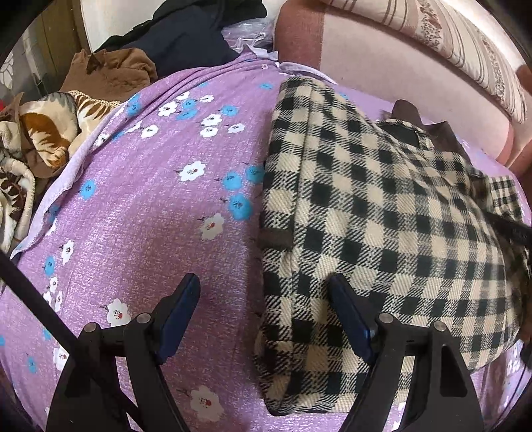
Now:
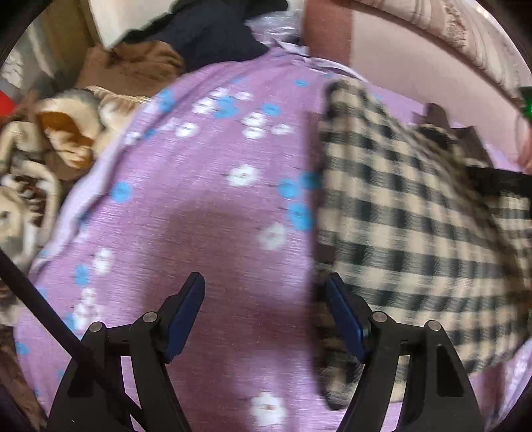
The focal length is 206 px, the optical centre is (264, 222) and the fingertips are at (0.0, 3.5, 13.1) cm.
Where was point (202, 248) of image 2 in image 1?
[151, 238]
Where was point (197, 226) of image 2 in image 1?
[148, 218]
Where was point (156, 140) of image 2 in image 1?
[122, 141]
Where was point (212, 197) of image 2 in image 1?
[164, 192]
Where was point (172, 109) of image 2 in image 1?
[140, 112]
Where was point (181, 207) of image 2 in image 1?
[136, 201]
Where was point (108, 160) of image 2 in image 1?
[78, 159]
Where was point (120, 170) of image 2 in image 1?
[89, 169]
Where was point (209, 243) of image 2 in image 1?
[157, 233]
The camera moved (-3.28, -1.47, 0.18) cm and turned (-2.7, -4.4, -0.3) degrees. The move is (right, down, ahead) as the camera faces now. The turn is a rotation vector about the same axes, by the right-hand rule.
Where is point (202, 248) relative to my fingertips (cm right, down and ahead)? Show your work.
Same point in image 1: (151, 238)
Lens distortion: too large to triangulate
Depth by eye ≈ 15.2 cm
Right of the camera = (x − centre x) × depth / focal length = (202 − 264) × 15.2 / 206 = -4.6 cm
Down from the camera = (y − centre y) × depth / focal length = (248 − 222) × 15.2 / 206 = 1.9 cm
From the fingertips = (right, down, depth) − fingertips = (-4.6, 1.9, 15.2) − (0.0, 3.5, 13.1) = (-4.6, -1.6, 2.1) cm
Between the fingers? no
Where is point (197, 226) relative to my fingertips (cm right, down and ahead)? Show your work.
Same point in image 1: (148, 218)
Lens distortion: too large to triangulate
Depth by eye ≈ 16.0 cm
Right of the camera ≈ -5.4 cm
Down from the camera ≈ 0.3 cm
From the fingertips = (right, down, depth) − fingertips = (-5.4, 0.3, 16.0) − (0.0, 3.5, 13.1) = (-5.4, -3.2, 2.9) cm
Between the fingers? no
